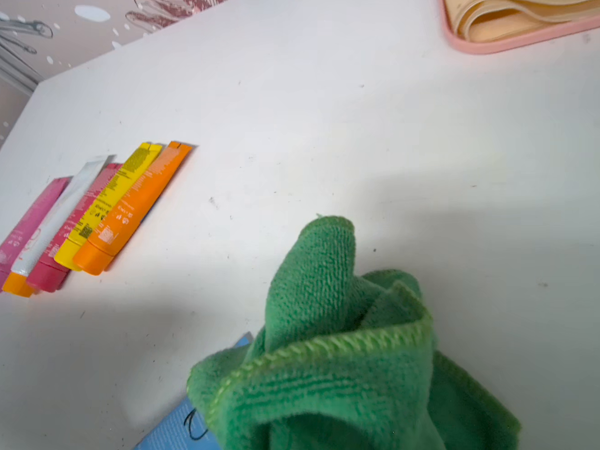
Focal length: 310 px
the surface at (305, 320) observed depth ... 72 mm
the surface at (122, 143) observed depth ... 375 mm
the surface at (186, 114) vs the surface at (105, 66) closest ... the surface at (186, 114)
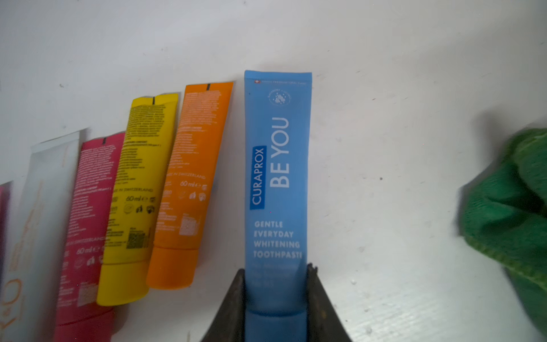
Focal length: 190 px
the surface at (113, 274) observed depth ... 123 mm
the surface at (210, 20) observed depth ... 187 mm
